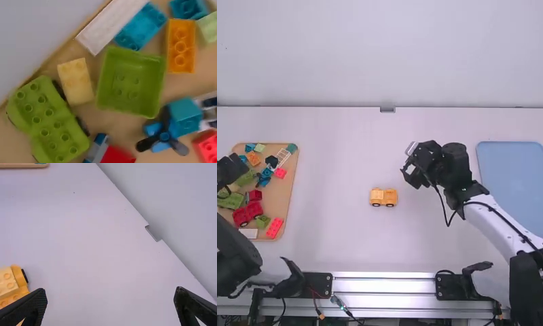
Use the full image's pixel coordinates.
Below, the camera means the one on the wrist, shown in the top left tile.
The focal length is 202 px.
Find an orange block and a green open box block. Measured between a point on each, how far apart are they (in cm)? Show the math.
Orange block: pixel (180, 46), depth ~ 23.7 cm
Green open box block: pixel (130, 80), depth ~ 22.6 cm
Gap in the image plane ~ 7.3 cm
Depth gap = 23.7 - 22.6 = 1.1 cm
Straight-line distance = sqrt(gap in the image plane**2 + depth gap**2) = sqrt(7.3**2 + 1.1**2) = 7.4 cm
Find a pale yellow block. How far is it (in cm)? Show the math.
Pixel: (76, 81)
Opposite edges: (69, 60), (82, 104)
Size in pixels = sqrt((82 - 69)**2 + (104 - 60)**2) = 46 px
Actual size ~ 5.1 cm
Distance from the camera = focal length * actual size / size in pixels = 202 * 5.1 / 46 = 22.4 cm
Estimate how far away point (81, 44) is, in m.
0.24
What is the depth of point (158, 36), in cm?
25.5
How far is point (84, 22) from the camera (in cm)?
25.2
